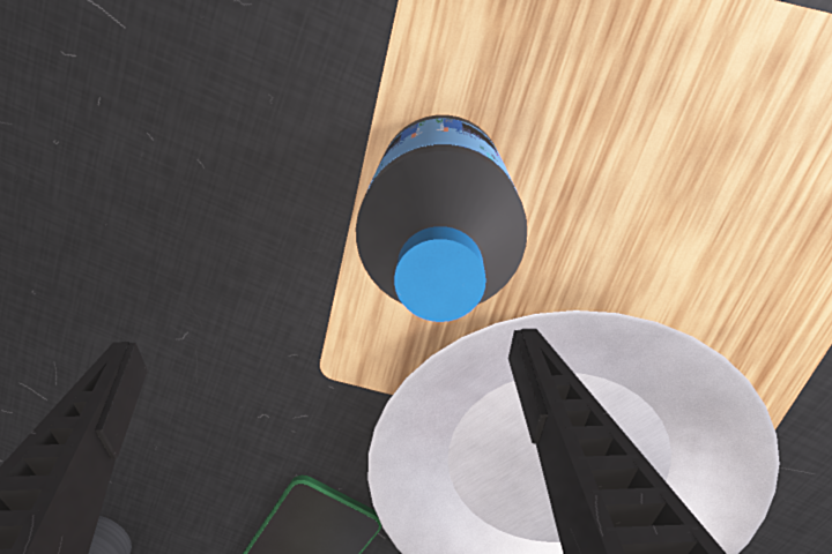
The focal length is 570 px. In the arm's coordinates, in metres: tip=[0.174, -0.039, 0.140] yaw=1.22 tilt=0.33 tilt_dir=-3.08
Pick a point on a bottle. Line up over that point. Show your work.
Bottle: pixel (442, 219)
Spot straight below the gripper: (366, 239)
Offset right in the image ≈ 0.030 m
Offset up in the image ≈ 0.014 m
Image right, in the arm's axes = (cos(yaw), sin(yaw)) = (cos(1.22), sin(1.22)) = (0.344, 0.939)
Image up, in the arm's axes = (-sin(yaw), cos(yaw)) = (-0.939, 0.344)
Move = offset right * image right + offset up * image up = 0.030 * (0.344, 0.939) + 0.014 * (-0.939, 0.344) = (-0.003, 0.033) m
Goal = tip + move = (0.174, -0.039) + (-0.003, 0.033) = (0.171, -0.006) m
Distance to move = sqrt((-0.003)^2 + 0.033^2) = 0.033 m
Lined up before moving (within 0.02 m)? 0.033 >= 0.02, so no
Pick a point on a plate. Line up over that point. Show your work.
Plate: pixel (488, 464)
Spot straight below the gripper: (366, 239)
Offset right in the image ≈ 0.067 m
Offset up in the image ≈ -0.203 m
Image right, in the arm's axes = (cos(yaw), sin(yaw)) = (cos(1.22), sin(1.22)) = (0.344, 0.939)
Image up, in the arm's axes = (-sin(yaw), cos(yaw)) = (-0.939, 0.344)
Move = offset right * image right + offset up * image up = 0.067 * (0.344, 0.939) + (-0.203) * (-0.939, 0.344) = (0.214, -0.007) m
Goal = tip + move = (0.174, -0.039) + (0.214, -0.007) = (0.388, -0.046) m
Distance to move = sqrt(0.214^2 + (-0.007)^2) = 0.214 m
Lined up before moving (within 0.02 m)? 0.214 >= 0.02, so no
